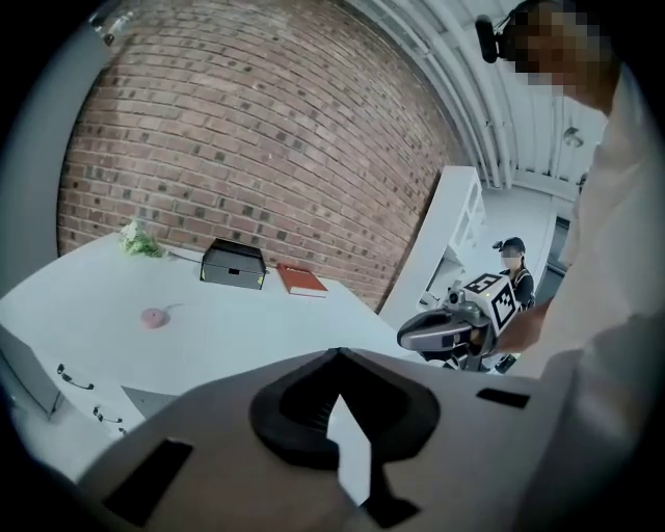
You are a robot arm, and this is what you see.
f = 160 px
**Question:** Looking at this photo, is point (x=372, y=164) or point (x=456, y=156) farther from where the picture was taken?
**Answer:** Point (x=456, y=156)

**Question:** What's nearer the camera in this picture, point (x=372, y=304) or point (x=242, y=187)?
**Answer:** Point (x=242, y=187)

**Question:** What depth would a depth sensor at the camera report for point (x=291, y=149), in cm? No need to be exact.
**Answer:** 58 cm

